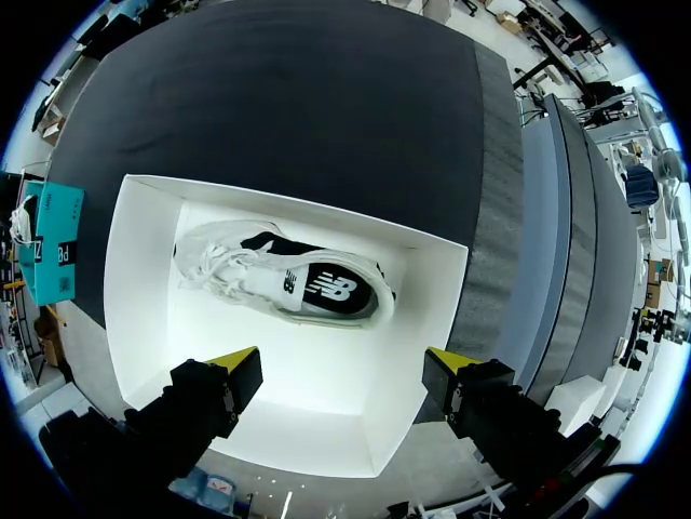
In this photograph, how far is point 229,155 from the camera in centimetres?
29.6

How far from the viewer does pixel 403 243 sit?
0.290 meters

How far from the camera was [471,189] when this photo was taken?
333 mm

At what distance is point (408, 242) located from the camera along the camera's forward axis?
0.872 ft

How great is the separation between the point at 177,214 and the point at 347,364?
35.8cm

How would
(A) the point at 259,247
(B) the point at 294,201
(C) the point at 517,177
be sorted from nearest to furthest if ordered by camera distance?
(B) the point at 294,201 < (A) the point at 259,247 < (C) the point at 517,177

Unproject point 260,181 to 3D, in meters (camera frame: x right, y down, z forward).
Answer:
(-0.122, -0.123, 0.304)

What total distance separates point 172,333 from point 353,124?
461 mm

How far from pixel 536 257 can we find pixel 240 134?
65.0cm

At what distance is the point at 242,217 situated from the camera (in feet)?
0.995

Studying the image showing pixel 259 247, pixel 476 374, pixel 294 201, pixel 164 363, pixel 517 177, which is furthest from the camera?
pixel 517 177

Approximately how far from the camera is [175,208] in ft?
0.902

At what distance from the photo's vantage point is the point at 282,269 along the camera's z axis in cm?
22.6

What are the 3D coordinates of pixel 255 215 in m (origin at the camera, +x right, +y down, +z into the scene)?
(-0.126, -0.070, 0.304)

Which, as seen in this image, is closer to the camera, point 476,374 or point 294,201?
point 476,374

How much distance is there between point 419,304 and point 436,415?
28.8 centimetres

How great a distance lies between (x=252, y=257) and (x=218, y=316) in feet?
0.508

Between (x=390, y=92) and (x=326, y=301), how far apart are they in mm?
363

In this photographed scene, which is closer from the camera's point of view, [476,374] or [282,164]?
[476,374]

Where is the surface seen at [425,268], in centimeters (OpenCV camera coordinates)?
(9.9, 0.4, 26.2)

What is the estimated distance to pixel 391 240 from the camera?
0.290 m

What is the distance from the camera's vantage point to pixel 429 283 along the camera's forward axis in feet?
0.807
